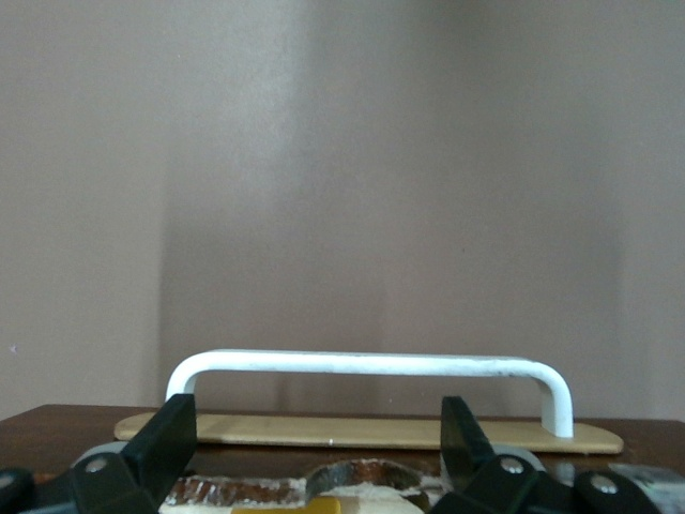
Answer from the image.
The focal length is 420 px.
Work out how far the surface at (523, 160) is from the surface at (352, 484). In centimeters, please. 27.0 centimeters
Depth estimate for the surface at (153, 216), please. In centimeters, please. 31.7 centimeters
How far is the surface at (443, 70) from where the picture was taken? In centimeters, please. 31.9 centimeters
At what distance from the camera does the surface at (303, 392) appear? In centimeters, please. 31.6 centimeters
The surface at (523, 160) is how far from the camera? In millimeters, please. 318 millimeters
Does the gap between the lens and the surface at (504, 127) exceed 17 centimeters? Yes
